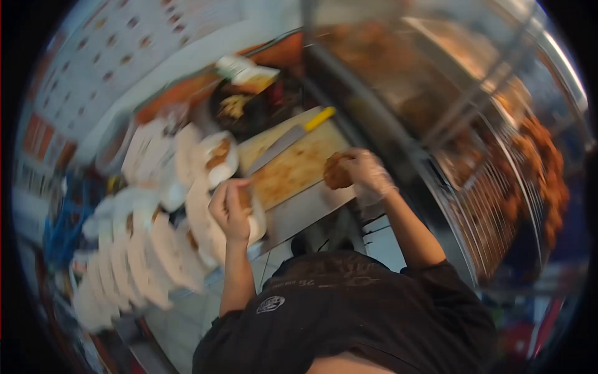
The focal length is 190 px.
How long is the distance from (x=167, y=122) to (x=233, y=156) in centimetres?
30.9

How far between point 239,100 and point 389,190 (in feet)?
1.91

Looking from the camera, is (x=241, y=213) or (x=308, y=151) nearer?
(x=241, y=213)

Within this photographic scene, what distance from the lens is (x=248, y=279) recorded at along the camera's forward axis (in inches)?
12.69

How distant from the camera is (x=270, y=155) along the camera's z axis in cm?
60.2

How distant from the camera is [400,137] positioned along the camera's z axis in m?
0.49

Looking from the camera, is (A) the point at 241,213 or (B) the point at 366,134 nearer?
(A) the point at 241,213

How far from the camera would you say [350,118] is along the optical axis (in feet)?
2.07

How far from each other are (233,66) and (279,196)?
1.660 ft

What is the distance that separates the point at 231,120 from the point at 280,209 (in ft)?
1.17

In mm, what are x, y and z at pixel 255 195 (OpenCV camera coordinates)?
(-149, 22, 558)

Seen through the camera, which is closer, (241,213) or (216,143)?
(241,213)

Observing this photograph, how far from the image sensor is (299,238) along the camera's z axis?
136.3 cm

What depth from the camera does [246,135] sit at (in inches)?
24.04

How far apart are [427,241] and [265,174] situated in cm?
47.5

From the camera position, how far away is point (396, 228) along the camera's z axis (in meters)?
0.34

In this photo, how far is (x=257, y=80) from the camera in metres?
0.57

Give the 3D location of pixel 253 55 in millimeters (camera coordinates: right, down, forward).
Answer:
(-209, -532, 615)

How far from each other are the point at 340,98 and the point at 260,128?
1.000 feet

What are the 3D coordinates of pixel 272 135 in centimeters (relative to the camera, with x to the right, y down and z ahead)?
(-11.2, -17.3, 61.6)

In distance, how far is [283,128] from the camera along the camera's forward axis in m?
0.63
